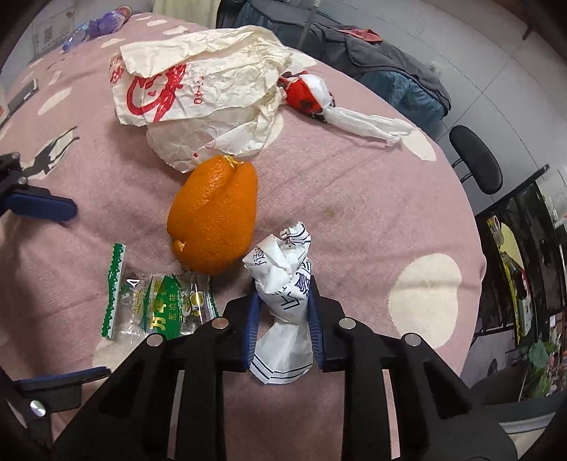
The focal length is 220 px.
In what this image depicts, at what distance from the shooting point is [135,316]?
10.6 cm

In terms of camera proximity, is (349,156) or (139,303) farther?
(349,156)

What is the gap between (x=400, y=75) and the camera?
0.468 metres

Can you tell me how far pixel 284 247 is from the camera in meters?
0.111

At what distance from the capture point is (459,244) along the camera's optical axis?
0.495 ft

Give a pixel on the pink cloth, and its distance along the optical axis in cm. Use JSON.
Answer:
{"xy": [372, 199], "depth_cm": 14.7}

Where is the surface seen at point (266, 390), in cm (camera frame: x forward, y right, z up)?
(10.0, -1.0, -9.2)

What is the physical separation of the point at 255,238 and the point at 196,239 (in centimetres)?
4.2

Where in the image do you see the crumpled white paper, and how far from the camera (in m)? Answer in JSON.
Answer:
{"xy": [284, 284], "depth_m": 0.098}

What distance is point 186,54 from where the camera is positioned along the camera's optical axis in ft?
0.343

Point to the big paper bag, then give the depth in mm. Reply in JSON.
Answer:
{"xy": [198, 96], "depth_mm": 113}

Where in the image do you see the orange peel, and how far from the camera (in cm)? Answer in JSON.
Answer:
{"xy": [216, 220], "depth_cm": 10.6}

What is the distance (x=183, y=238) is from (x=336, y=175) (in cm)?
11.0

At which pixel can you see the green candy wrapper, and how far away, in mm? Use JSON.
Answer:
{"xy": [160, 309], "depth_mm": 110}

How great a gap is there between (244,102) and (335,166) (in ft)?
0.262

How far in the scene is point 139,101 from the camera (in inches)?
3.94

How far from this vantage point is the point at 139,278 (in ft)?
0.380

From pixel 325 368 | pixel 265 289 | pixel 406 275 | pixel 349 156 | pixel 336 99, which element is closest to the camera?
pixel 325 368

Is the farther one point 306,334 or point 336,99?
point 336,99

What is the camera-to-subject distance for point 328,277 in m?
0.127

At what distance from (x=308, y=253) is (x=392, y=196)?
3.13 inches

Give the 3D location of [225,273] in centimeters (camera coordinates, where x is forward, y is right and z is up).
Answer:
(12.3, -3.4, -2.6)
